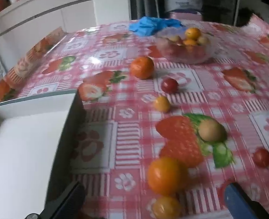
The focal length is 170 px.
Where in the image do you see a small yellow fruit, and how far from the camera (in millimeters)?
[166, 208], 114 millimeters

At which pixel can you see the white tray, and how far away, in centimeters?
(16,144), 20.1 centimeters

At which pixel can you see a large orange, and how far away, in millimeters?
(166, 176), 122 millimeters

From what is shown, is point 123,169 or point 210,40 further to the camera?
point 210,40

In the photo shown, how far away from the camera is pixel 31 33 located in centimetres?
125.9

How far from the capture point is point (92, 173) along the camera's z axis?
6.44 inches

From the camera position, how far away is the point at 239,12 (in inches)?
59.76

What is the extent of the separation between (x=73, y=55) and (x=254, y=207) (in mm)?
459

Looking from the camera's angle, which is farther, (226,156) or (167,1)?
(167,1)

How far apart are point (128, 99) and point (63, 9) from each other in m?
1.41

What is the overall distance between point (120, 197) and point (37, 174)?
10.5 cm

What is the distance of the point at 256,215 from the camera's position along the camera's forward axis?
52 millimetres

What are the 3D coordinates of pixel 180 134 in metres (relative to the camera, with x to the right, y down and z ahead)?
(0.053, 0.029, 0.188)

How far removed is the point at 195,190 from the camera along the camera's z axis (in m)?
0.14

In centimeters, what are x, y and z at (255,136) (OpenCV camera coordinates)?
(15.3, 3.0, 17.1)

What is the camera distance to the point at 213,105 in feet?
0.72

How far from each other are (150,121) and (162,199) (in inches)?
4.14

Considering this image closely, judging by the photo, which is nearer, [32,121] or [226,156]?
[226,156]

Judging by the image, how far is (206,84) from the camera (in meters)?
0.26

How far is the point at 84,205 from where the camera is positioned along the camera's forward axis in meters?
0.14
